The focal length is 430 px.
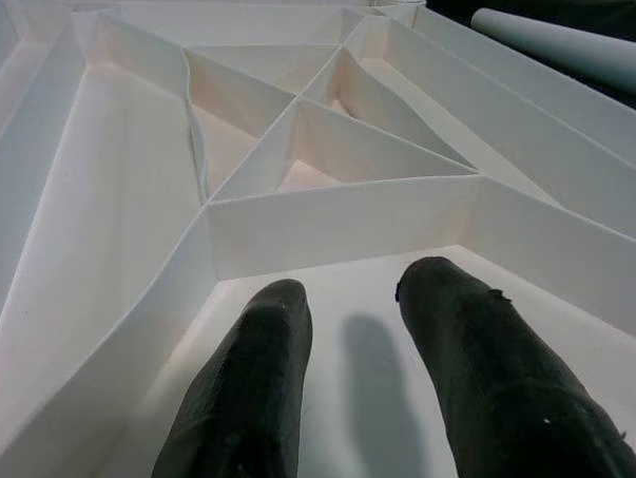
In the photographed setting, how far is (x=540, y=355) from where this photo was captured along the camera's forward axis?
64mm

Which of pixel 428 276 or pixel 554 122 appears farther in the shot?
pixel 554 122

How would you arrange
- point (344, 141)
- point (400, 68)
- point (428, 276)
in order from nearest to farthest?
point (428, 276) → point (344, 141) → point (400, 68)

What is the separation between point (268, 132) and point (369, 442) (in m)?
0.117

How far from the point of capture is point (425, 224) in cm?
16.0

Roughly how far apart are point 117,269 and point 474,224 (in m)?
0.128

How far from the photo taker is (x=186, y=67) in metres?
0.222

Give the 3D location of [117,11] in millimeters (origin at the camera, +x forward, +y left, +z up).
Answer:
(257, 120, 136)

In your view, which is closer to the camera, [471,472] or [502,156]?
[471,472]

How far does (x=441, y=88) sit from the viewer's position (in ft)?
0.895

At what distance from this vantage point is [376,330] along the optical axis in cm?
13.7

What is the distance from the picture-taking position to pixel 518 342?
0.066 meters

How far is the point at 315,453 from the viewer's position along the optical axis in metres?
0.107

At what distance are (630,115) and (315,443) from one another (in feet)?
0.682

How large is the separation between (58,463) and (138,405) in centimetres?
2.3

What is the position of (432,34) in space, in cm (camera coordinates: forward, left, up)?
(30.7, -8.2, 14.6)

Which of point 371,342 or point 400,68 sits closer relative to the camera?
point 371,342

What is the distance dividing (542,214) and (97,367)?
14.2cm

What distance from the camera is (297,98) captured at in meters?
0.185

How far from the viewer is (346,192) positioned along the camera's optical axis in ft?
0.466

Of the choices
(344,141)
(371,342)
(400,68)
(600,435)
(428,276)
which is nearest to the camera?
(600,435)

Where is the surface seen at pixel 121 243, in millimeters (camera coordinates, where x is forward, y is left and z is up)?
(152, 69, -2)
